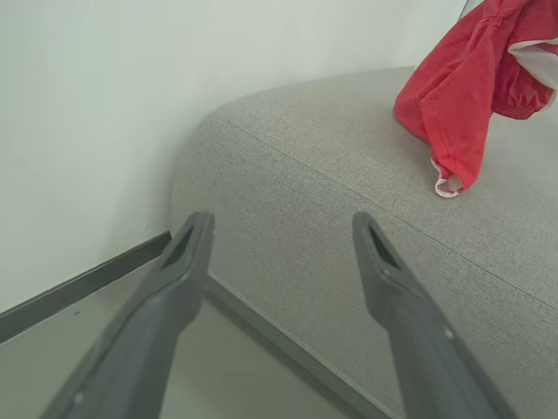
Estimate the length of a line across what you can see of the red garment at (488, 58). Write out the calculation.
Physical span ≈ 14.3 cm
Edges: (451, 29), (549, 105)
Apparent span = sqrt((549 - 451)^2 + (105 - 29)^2) = 124 px
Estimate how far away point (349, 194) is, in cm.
37.8
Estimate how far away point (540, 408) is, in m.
0.320
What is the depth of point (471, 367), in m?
0.068
